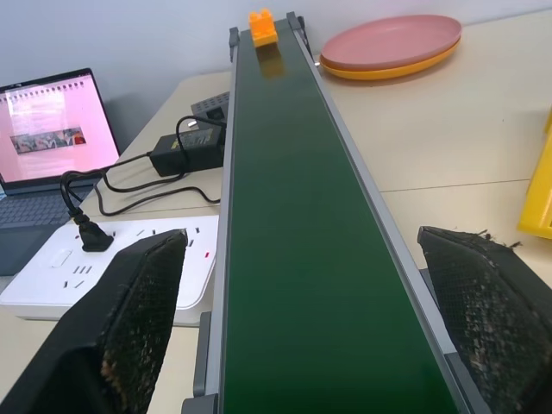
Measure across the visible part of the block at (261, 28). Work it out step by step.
Physical size ≈ 3.4 cm
Opposite edges: (251, 31), (273, 25)
Size in the image = √((273 - 251)² + (31 - 25)²) = 23 px
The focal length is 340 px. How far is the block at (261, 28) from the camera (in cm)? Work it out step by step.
Depth = focal length × physical size / size in the image = 340 × 3.4 / 23 = 50.3 cm
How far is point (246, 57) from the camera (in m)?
0.487
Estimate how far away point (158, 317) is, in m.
0.077
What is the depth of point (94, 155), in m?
0.816
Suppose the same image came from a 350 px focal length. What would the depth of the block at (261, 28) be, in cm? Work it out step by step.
Depth = focal length × physical size / size in the image = 350 × 3.4 / 23 = 51.7 cm
